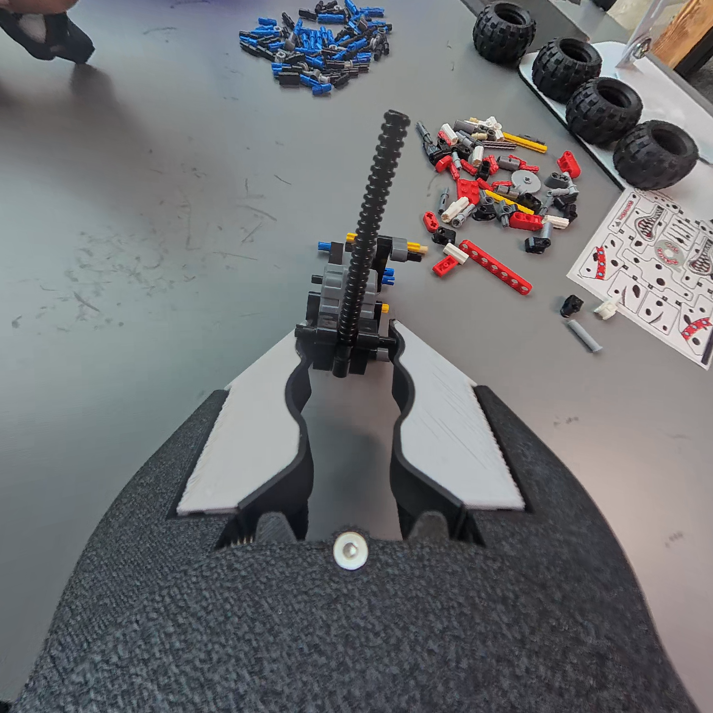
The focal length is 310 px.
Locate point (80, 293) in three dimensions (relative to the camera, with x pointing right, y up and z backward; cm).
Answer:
(-15.2, 3.4, -16.6)

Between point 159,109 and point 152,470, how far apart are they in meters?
0.273

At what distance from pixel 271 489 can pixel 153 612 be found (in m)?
0.026

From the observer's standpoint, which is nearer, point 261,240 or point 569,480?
point 569,480

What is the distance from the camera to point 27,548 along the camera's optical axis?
0.126 meters

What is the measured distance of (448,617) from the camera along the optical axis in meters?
0.045

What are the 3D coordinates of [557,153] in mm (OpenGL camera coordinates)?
(171, 173, -260)

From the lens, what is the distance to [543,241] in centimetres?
21.4

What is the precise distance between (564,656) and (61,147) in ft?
1.060

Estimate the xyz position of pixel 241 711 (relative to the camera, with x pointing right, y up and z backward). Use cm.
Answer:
(-1.4, -4.3, -3.7)

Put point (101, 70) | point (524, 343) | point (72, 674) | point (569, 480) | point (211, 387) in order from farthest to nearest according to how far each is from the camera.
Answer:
point (101, 70) → point (524, 343) → point (211, 387) → point (569, 480) → point (72, 674)

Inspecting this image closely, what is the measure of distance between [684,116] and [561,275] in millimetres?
235

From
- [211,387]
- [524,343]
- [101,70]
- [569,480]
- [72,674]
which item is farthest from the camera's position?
[101,70]

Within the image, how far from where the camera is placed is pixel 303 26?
0.906 ft

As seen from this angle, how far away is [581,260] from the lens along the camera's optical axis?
220mm

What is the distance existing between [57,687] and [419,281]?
0.656 ft

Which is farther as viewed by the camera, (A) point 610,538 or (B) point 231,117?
(B) point 231,117

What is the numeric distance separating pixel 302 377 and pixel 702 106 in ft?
1.643

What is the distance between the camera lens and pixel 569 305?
197 mm

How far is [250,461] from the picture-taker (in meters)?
0.071

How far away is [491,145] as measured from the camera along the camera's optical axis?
0.815ft

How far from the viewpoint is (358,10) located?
0.287 meters

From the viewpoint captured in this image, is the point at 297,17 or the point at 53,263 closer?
the point at 53,263
